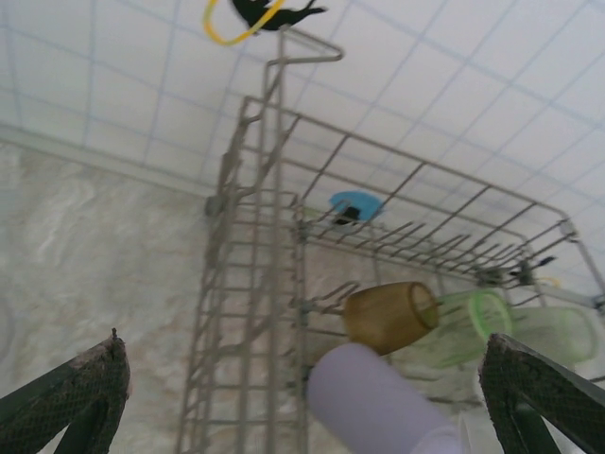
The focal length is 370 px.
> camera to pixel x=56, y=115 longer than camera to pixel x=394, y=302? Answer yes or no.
yes
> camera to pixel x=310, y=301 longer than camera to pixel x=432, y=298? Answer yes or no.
yes
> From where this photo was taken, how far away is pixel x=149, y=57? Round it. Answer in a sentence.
The depth is 0.38 metres.
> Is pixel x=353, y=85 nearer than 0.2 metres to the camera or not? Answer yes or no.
no
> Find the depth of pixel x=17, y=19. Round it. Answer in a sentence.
That's 0.35 metres.
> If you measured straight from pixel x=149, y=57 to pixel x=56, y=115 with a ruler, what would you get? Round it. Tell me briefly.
approx 0.15 metres
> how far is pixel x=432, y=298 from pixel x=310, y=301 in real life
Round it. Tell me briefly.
0.15 metres or so.
